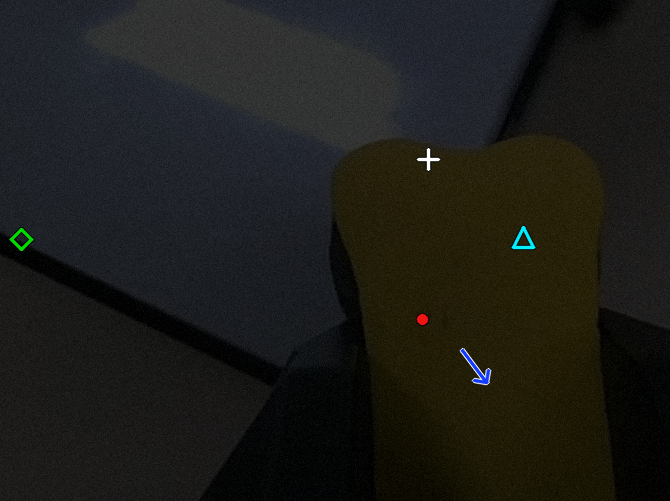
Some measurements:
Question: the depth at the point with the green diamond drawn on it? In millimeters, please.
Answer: 197 mm

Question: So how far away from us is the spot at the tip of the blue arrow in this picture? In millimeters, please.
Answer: 84 mm

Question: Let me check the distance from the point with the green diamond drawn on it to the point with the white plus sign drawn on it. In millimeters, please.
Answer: 131 mm

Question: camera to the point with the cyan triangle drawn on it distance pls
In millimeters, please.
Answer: 94 mm

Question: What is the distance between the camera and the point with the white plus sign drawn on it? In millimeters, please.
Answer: 98 mm

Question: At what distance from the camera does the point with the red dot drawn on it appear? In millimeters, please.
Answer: 88 mm

